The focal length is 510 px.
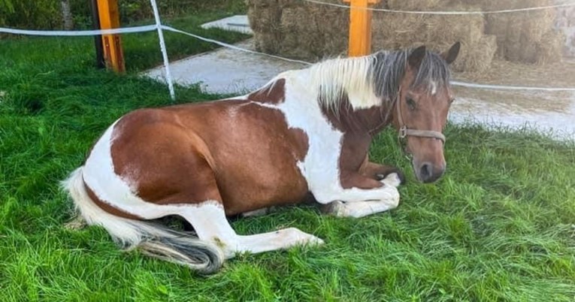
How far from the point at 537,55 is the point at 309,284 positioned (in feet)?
15.2

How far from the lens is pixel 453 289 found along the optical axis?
71.2 inches

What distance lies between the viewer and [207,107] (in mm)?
2393

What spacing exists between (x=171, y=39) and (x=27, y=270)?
190 inches

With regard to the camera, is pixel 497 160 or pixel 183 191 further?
pixel 497 160

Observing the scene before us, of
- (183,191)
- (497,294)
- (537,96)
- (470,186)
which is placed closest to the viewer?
(497,294)

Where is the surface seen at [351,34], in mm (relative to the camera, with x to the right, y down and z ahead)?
(434, -788, 3482)

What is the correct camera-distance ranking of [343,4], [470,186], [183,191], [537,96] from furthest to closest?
[343,4]
[537,96]
[470,186]
[183,191]

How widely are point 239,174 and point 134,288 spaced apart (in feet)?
2.18

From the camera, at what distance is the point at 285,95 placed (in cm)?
242

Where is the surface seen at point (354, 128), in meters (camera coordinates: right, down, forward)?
(0.31, -0.11, 2.38)

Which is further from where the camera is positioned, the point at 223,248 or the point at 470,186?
the point at 470,186

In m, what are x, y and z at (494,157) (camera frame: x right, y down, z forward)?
(1.19, 0.04, 2.96)

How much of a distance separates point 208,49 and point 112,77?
70.2 inches

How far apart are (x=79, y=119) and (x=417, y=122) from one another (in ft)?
8.32

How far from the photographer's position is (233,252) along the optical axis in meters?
2.06

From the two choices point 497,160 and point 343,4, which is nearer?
point 497,160

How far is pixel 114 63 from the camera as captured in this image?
504cm

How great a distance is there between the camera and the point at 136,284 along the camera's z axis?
185 cm

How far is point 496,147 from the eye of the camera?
124 inches

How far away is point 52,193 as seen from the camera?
265 centimetres

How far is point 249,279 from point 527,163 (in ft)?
6.13

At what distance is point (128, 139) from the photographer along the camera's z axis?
2139 mm
